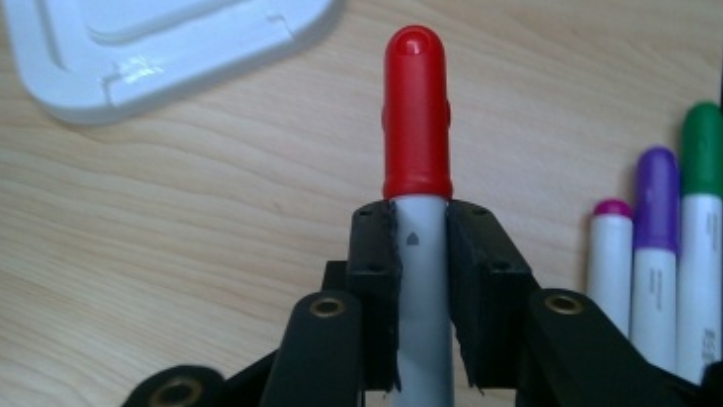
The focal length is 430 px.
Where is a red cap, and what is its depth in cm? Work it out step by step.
Pixel: (415, 107)
Edges: (384, 113), (449, 112)
Size in pixels = √((449 − 384)² + (113 − 112)²) = 65 px
Actual size ≈ 1.8 cm
Distance from the camera = focal length × actual size ÷ size in pixels = 430 × 1.8 ÷ 65 = 11.9 cm
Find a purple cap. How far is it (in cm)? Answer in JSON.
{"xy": [654, 220], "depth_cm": 16.8}
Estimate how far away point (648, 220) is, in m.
0.169
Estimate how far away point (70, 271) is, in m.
0.186
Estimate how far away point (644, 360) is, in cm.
5.8
